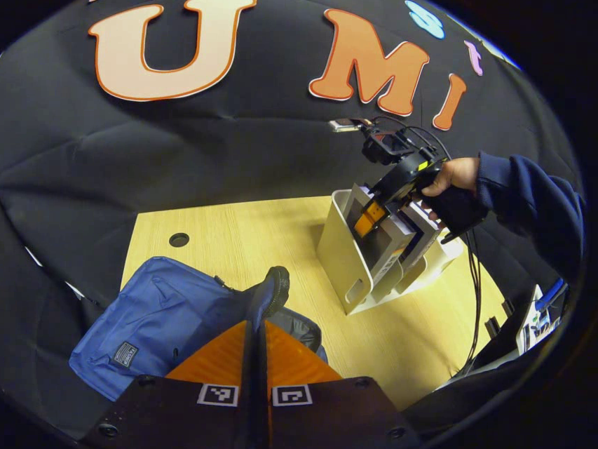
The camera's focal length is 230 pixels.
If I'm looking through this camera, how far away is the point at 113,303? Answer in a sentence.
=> The distance from the camera to the point at 113,303 is 0.255 meters.
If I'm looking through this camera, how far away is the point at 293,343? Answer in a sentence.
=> The distance from the camera to the point at 293,343 is 0.107 meters.
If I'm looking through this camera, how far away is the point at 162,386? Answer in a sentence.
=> The distance from the camera to the point at 162,386 is 0.051 meters.
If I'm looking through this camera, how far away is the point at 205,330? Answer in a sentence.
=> The distance from the camera to the point at 205,330 is 0.301 meters.
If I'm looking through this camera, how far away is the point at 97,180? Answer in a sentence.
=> The distance from the camera to the point at 97,180 is 0.397 meters.
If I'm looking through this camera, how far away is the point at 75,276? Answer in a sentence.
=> The distance from the camera to the point at 75,276 is 0.481 meters.
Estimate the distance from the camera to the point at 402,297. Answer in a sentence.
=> Judging by eye, the point at 402,297 is 0.516 meters from the camera.
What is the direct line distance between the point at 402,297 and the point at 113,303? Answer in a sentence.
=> In the real scene, the point at 402,297 and the point at 113,303 are separated by 0.641 meters, point to point.
